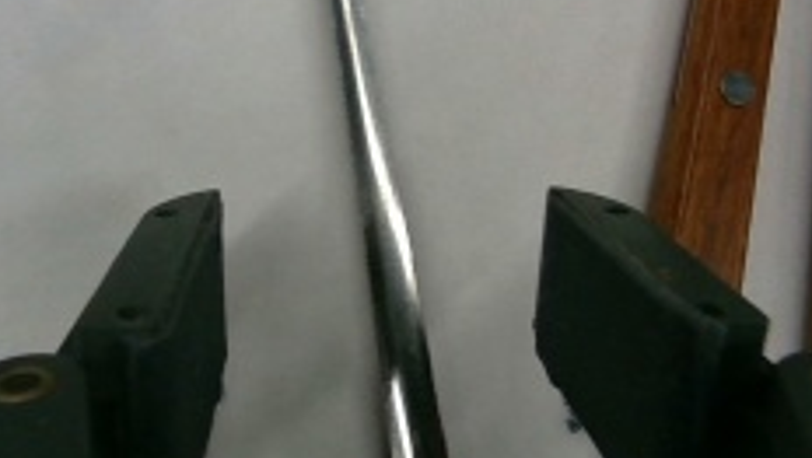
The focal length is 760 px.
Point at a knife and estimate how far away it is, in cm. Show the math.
Pixel: (701, 208)
Edges: (686, 20), (776, 32)
Size in the image = √((776 − 686)² + (32 − 20)²) = 91 px
Real size ≈ 1.5 cm
Depth = focal length × real size / size in the image = 760 × 1.5 / 91 = 12.5 cm
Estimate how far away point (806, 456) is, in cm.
5.8
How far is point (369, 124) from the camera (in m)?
0.128
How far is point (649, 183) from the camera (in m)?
0.133
